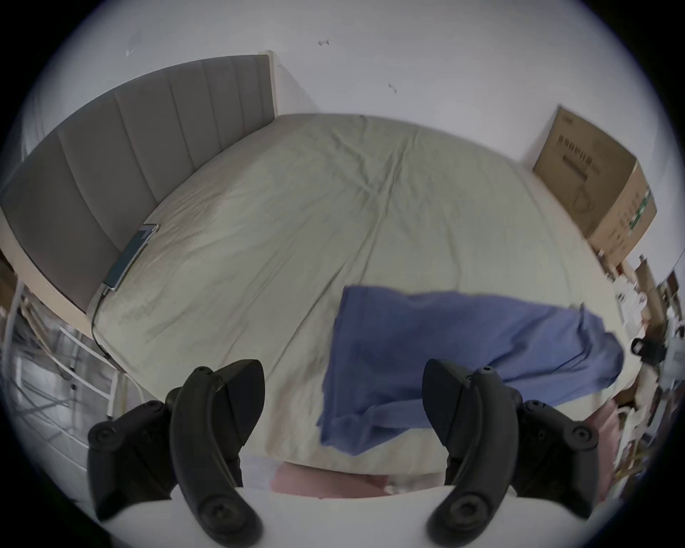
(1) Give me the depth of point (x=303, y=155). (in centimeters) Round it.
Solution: 46 centimeters
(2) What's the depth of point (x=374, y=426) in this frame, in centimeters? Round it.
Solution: 14 centimeters
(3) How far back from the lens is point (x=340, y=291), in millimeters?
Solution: 237 millimeters
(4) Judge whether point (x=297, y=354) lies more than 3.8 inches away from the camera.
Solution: yes
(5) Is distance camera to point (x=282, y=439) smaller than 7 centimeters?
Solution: no
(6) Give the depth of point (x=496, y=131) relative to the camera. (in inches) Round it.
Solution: 27 inches
